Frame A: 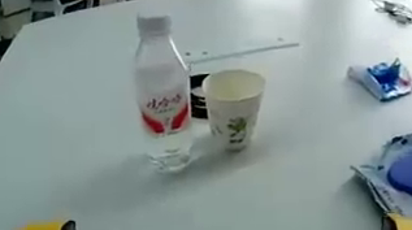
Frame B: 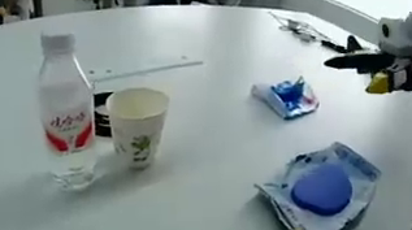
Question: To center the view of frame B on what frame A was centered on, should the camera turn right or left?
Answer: left

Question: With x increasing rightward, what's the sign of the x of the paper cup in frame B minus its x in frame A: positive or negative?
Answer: negative

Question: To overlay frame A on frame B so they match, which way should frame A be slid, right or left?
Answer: left

